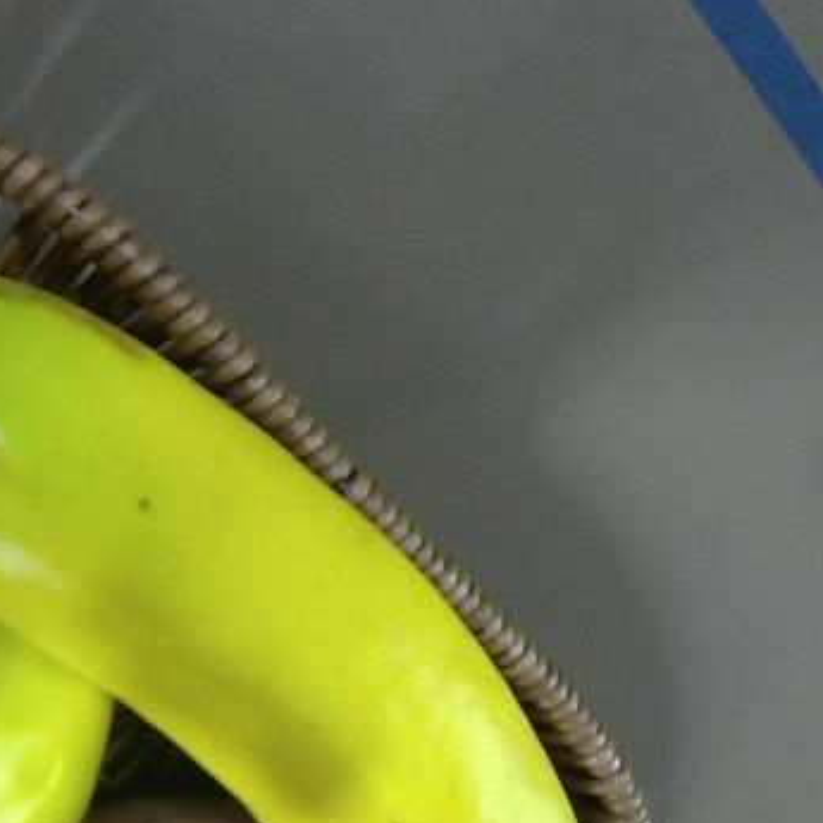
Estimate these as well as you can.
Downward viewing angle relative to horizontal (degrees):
67
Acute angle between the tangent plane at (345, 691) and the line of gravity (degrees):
64
